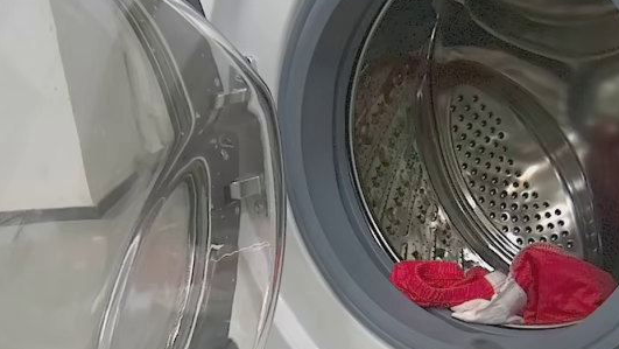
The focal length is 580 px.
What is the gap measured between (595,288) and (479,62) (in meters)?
0.403

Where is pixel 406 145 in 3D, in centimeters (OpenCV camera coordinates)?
(13.2, -3.8, 81.1)

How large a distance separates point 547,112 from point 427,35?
0.187m

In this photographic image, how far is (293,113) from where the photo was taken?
50.9 centimetres

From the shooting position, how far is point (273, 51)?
51.3 centimetres

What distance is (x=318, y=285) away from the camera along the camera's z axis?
53.7cm

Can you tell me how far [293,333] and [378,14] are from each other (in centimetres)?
30.2

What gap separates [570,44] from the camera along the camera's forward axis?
0.701 metres

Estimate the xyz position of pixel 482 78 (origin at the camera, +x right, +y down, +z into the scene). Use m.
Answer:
(0.227, -0.123, 0.794)

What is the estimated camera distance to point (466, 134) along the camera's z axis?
0.827 meters

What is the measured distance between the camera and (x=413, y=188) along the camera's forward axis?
31.90 inches

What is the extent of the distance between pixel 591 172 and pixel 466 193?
182 mm

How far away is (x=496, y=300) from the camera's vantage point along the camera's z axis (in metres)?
0.485

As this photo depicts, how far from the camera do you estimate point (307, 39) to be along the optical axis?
482 mm

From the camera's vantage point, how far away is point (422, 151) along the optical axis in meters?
0.838

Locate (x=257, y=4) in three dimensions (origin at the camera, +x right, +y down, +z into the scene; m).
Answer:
(-0.043, -0.135, 0.513)
